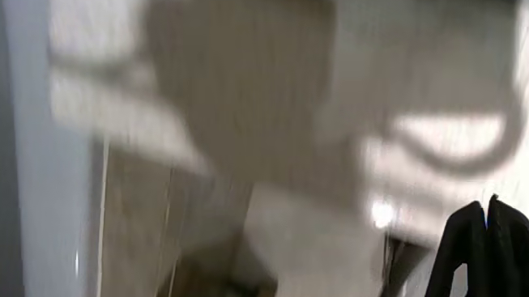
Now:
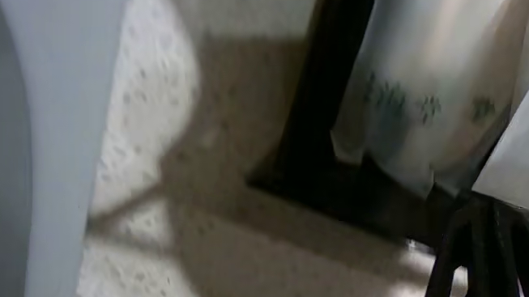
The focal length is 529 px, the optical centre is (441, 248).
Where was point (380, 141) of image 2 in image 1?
out of view
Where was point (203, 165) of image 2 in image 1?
out of view
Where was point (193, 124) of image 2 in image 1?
out of view
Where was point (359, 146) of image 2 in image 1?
out of view
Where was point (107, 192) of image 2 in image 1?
out of view
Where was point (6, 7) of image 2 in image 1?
out of view
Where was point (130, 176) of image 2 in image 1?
out of view
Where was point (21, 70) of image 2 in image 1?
out of view
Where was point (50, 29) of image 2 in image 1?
out of view
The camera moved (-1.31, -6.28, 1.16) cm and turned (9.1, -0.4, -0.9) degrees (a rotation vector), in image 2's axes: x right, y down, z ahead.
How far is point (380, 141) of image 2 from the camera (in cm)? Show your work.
In image 1: out of view, so can't triangulate
Depth ≈ 16.2 cm
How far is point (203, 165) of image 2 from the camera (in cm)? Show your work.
In image 1: out of view, so can't triangulate
Depth ≈ 18.8 cm
